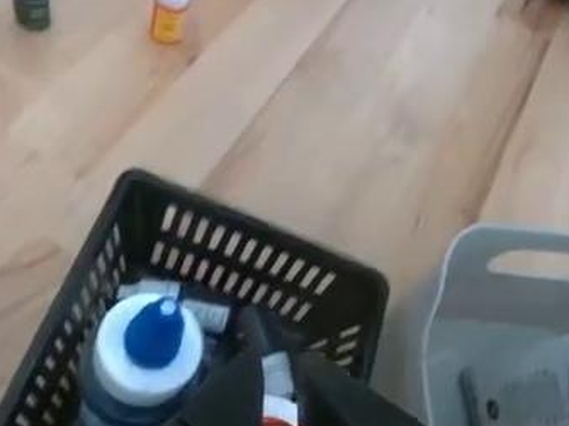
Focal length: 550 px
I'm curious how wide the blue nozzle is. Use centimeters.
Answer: About 1.4 centimeters.
